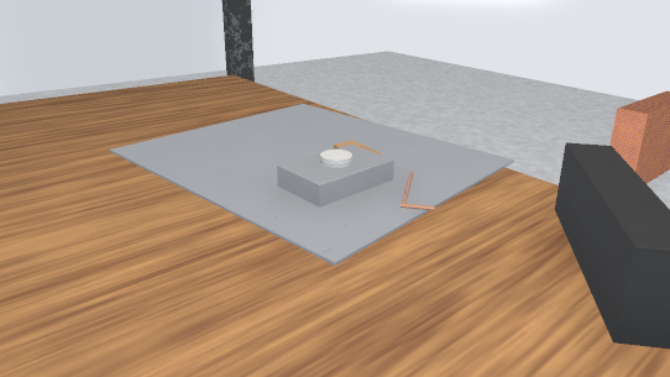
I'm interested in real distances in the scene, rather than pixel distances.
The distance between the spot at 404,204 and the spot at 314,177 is 8.0 centimeters.
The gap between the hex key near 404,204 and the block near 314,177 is 1.4 centimeters.
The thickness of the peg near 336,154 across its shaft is 3.0 centimeters.
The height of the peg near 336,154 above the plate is 0.7 centimeters.
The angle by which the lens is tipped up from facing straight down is 66°.
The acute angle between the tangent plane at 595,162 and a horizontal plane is 0°.
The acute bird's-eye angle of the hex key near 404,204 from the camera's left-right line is 76°.
